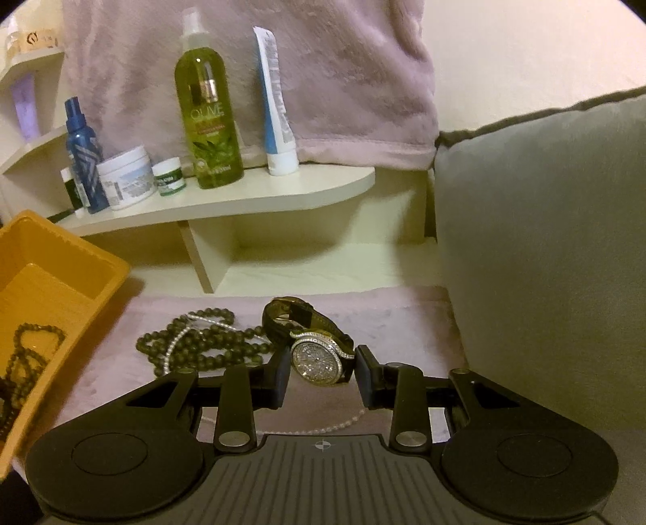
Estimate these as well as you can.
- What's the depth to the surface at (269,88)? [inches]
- Roughly 8.2 inches.
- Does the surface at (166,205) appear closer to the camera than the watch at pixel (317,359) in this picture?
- no
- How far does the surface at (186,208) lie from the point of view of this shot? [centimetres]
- Its depth is about 23.9 centimetres.
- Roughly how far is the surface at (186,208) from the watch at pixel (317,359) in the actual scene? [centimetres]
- Estimated: 19.2 centimetres.
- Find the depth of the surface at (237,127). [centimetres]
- 26.1 centimetres, roughly.
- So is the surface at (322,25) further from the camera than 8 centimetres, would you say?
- yes
